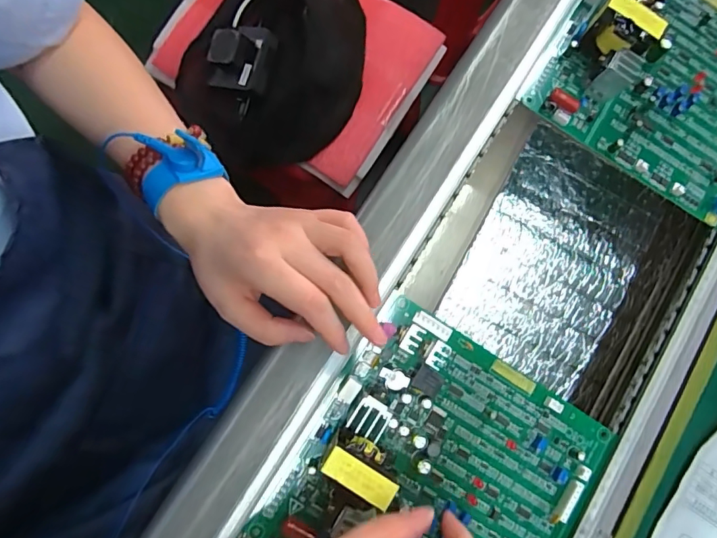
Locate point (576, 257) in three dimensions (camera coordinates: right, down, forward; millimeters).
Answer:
(207, -12, 429)

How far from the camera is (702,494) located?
0.301 m

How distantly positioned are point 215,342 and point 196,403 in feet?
0.184

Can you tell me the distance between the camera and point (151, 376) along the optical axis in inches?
16.09

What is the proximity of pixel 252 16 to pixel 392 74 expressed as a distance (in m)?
0.181

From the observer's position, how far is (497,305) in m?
0.425

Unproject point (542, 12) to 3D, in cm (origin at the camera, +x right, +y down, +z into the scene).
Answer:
(14.1, -19.6, 34.5)

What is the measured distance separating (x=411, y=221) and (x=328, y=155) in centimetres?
31.7

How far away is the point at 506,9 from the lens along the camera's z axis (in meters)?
0.339

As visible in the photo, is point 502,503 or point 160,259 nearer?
point 502,503

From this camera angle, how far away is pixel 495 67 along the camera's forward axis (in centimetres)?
33.5

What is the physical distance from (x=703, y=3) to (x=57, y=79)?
48.6 cm

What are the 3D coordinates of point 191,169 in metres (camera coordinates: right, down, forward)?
(-0.103, -0.064, 0.315)

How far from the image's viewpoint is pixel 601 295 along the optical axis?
0.424m

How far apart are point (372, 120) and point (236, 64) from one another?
171 mm

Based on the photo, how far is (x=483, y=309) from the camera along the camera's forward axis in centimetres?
42.4

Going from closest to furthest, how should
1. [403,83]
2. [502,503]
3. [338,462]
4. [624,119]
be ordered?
[338,462], [502,503], [624,119], [403,83]

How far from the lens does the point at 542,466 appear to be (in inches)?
12.52

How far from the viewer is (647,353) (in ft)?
1.089

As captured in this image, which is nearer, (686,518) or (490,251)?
(686,518)

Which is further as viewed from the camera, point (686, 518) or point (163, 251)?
point (163, 251)

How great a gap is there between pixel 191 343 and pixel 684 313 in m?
0.398

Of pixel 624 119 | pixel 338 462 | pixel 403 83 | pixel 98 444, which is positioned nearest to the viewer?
pixel 338 462
